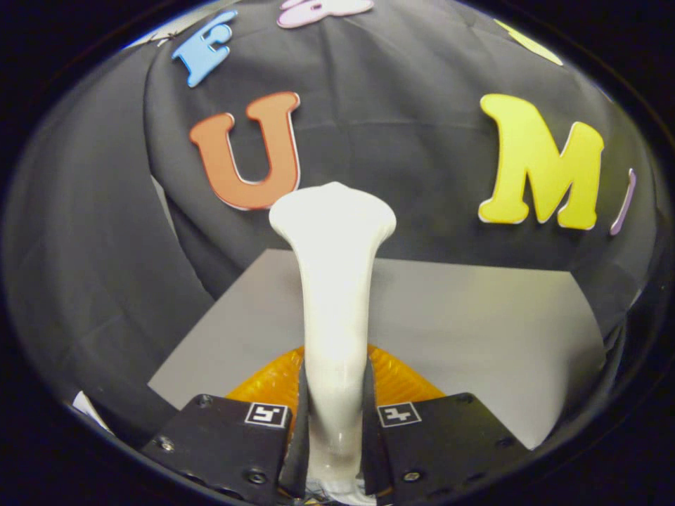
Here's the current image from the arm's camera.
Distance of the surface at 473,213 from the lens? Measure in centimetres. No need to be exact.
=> 40 centimetres
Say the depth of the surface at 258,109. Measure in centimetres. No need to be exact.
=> 35 centimetres
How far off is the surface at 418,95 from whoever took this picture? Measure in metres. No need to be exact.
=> 0.29 metres
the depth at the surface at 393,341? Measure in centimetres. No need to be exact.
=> 18 centimetres
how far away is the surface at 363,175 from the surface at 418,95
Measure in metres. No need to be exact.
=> 0.22 metres
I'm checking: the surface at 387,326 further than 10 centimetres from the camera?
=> yes
